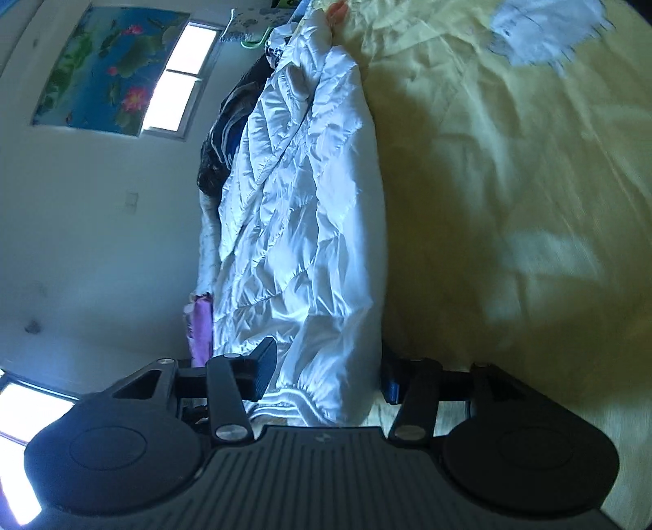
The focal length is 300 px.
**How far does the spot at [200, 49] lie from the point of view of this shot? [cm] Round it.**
189 centimeters

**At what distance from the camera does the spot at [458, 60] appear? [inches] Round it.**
5 inches

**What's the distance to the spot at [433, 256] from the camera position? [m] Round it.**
0.15 meters

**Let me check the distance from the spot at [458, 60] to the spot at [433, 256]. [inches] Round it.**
5 inches

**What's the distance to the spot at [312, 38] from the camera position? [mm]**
346 millimeters

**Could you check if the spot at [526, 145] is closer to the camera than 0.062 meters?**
No

